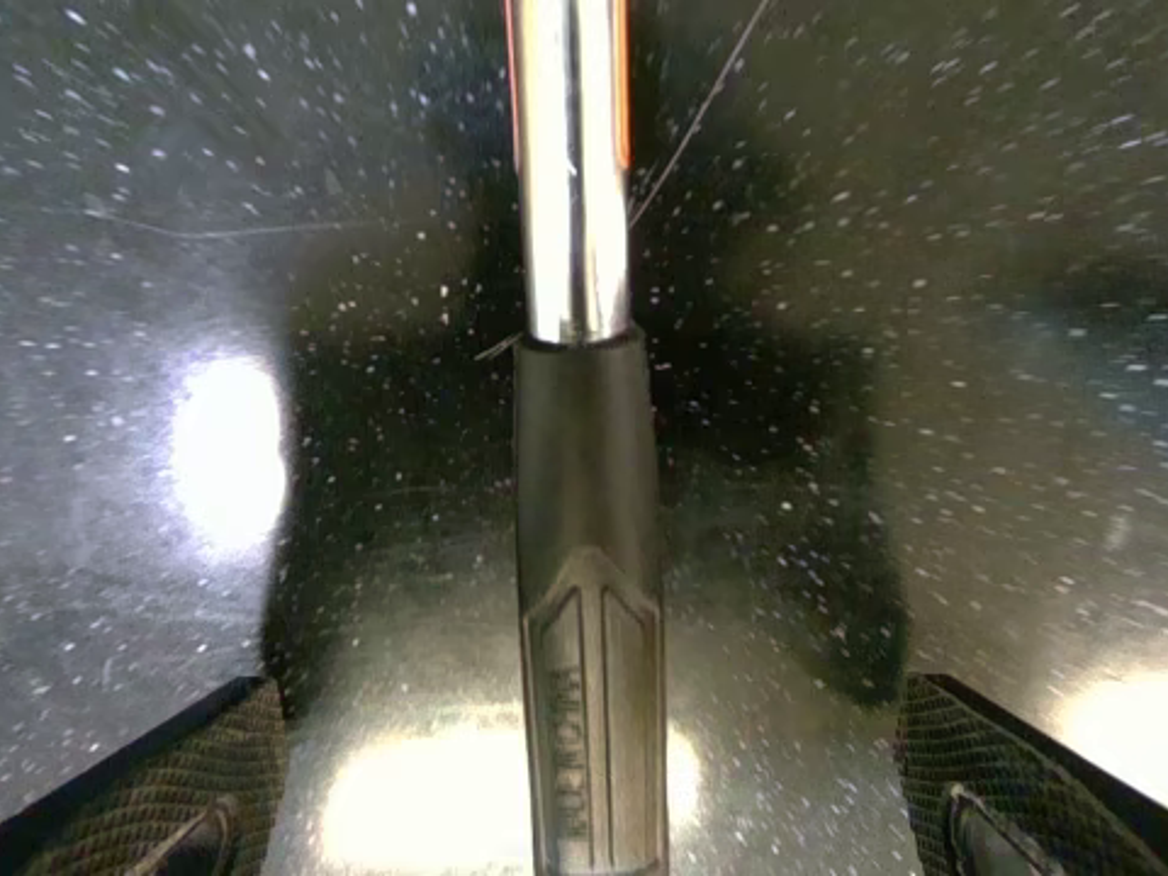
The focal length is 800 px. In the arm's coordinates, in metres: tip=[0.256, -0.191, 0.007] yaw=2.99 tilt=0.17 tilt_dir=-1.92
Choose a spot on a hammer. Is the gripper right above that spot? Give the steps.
Hammer: at (585, 487)
Going straight down, the gripper lands at: (594, 690)
Offset right in the picture ~ -0.002 m
Offset up in the picture ~ 0.033 m
Picture right, in the arm's axes = (cos(yaw), sin(yaw)) = (cos(2.99), sin(2.99)) = (-0.989, 0.151)
Picture up, in the arm's axes = (-sin(yaw), cos(yaw)) = (-0.151, -0.989)
Move = offset right * picture right + offset up * picture up = -0.002 * (-0.989, 0.151) + 0.033 * (-0.151, -0.989) = (-0.003, -0.033) m
Target = tip + move = (0.256, -0.191) + (-0.003, -0.033) = (0.253, -0.224) m
Length of the move = sqrt((-0.003)**2 + (-0.033)**2) = 0.033 m
Lined up (within 0.02 m)? 0.033 >= 0.02, so no
